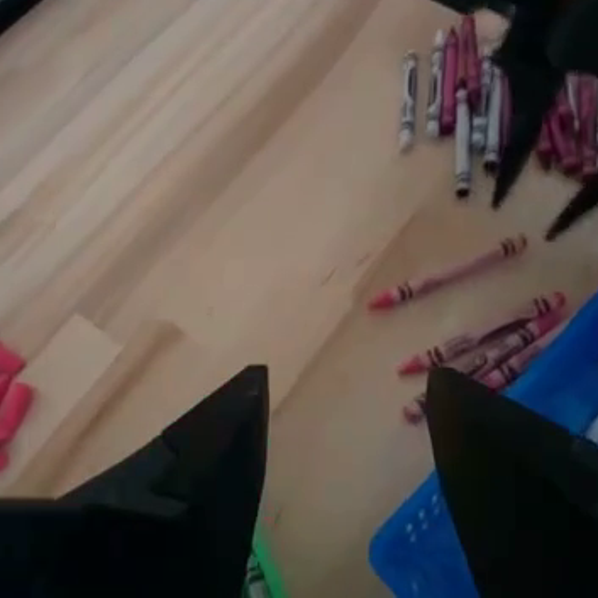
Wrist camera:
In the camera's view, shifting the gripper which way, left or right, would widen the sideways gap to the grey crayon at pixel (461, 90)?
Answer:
left
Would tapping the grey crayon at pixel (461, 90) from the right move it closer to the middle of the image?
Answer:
yes
